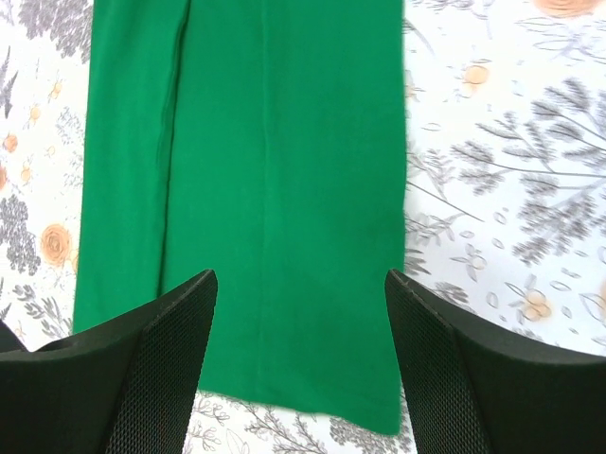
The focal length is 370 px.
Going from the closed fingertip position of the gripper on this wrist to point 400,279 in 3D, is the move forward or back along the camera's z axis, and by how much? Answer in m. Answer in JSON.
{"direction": "back", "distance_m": 0.018}

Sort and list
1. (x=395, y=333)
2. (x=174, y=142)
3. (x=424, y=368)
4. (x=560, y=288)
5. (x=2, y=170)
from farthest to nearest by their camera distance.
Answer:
1. (x=2, y=170)
2. (x=174, y=142)
3. (x=560, y=288)
4. (x=395, y=333)
5. (x=424, y=368)

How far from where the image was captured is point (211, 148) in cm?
28.3

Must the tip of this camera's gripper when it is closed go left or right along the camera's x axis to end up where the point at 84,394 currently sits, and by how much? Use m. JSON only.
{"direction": "left", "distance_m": 0.035}

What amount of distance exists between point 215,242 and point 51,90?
0.741 ft

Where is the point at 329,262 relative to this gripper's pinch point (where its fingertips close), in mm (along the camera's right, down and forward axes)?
(19, 2, 104)

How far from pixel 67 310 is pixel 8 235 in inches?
4.14

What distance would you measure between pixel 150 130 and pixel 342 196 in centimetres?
16.9

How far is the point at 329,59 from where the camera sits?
251mm

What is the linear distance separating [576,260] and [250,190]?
208 millimetres

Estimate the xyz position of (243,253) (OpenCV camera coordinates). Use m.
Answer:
(-0.044, 0.017, 0.275)

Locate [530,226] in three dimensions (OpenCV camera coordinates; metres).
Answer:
(0.132, -0.003, 0.214)

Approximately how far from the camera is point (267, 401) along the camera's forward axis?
27.2 cm

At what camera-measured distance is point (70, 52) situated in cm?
33.3

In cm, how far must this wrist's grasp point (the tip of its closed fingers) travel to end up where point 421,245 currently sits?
11.5

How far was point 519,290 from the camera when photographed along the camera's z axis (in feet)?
0.71

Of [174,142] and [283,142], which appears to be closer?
[283,142]

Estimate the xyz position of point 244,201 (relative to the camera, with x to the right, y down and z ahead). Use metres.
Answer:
(-0.043, -0.022, 0.275)

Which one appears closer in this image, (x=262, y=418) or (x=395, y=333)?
(x=395, y=333)

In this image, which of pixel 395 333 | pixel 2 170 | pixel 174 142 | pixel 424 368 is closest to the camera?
pixel 424 368

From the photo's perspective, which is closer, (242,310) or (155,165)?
(242,310)

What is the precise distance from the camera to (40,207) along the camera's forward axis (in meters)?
0.35

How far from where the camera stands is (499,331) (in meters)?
0.09

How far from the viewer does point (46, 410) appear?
0.06m

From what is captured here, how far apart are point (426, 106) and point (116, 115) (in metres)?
0.25

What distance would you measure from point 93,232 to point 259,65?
0.20 meters

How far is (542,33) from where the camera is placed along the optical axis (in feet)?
0.69
